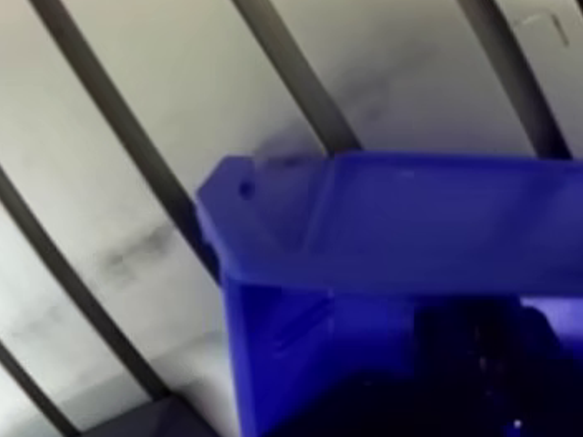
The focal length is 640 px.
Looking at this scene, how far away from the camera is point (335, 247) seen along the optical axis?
117 millimetres

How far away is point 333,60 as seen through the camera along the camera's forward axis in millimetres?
162

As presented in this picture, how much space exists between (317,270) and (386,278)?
12 millimetres

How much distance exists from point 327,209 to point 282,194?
0.013 m

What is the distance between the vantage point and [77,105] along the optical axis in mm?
176

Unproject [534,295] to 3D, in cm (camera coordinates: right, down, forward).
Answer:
(4.0, 1.3, 9.9)

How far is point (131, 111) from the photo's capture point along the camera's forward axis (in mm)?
179

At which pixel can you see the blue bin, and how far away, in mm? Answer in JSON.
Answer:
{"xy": [527, 224], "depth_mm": 124}

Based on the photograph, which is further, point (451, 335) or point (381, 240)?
point (451, 335)

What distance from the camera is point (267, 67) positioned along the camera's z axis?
16.6 centimetres

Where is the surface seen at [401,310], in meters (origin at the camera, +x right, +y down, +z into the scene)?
(0.033, 0.027, 0.185)

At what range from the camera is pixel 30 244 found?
198 mm

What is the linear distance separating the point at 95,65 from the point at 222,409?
0.397 feet

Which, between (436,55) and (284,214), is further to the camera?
(436,55)

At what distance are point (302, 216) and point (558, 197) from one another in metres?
0.061

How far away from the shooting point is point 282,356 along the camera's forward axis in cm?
17.0

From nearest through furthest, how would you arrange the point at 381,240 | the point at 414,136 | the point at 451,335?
1. the point at 381,240
2. the point at 451,335
3. the point at 414,136

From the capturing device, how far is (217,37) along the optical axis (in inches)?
6.46
